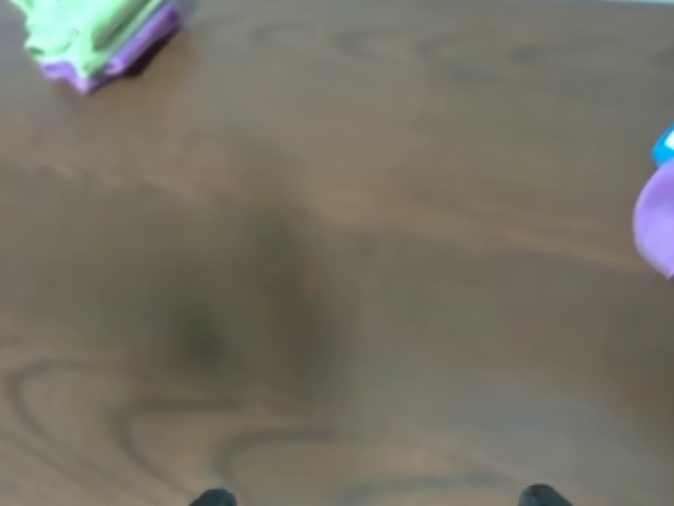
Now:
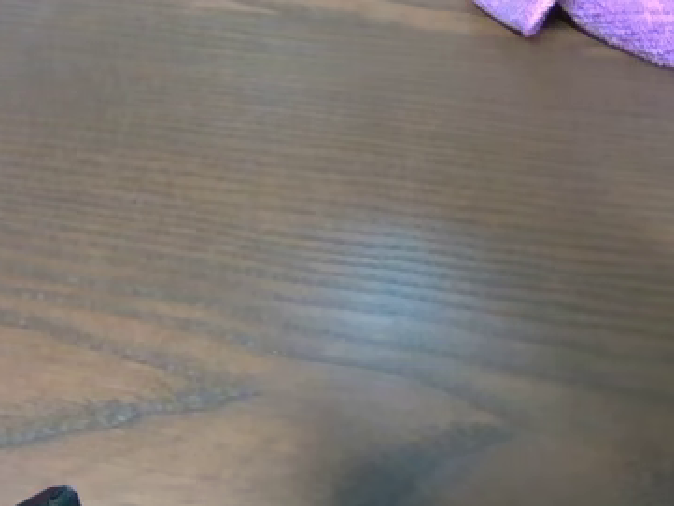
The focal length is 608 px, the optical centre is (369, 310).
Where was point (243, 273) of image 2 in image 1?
[499, 412]
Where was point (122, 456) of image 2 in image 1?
[442, 498]
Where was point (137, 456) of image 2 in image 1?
[449, 499]
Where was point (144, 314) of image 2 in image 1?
[451, 429]
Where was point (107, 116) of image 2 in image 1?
[428, 315]
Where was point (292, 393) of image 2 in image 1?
[522, 478]
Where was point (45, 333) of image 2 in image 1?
[405, 433]
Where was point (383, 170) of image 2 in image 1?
[576, 359]
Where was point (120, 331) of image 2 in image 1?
[439, 436]
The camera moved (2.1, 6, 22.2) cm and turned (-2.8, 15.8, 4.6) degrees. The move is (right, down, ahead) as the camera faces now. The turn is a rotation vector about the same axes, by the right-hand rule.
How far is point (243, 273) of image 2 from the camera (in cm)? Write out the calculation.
Match in image 1: (499, 412)
Lens distortion: small
Without the rotation = (499, 412) rotated by (2.8, -15.8, -4.6) degrees = (336, 376)
Shift in y = 376 - 273 = 103 px
Pixels from centre = 376 - 310 = 66 px
Depth = (focal length * move down - pixels from centre * move ahead) / shift = (608 * 6 - 66 * 22.2) / 103 = (3648 - 1465.2) / 103 = 2182.8 / 103 = 21.2 cm
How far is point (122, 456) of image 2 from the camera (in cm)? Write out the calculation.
Match in image 1: (442, 498)
Lens distortion: small
Without the rotation = (442, 498) rotated by (2.8, -15.8, -4.6) degrees = (287, 466)
Shift in x = 287 - 122 = 165 px
Pixels from centre = 287 - 369 = -82 px
Depth = (focal length * move right - pixels from centre * move ahead) / shift = (608 * 2.1 - (-82) * 22.2) / 165 = (1276.8 - (-1820.4)) / 165 = 3097.2 / 165 = 18.8 cm
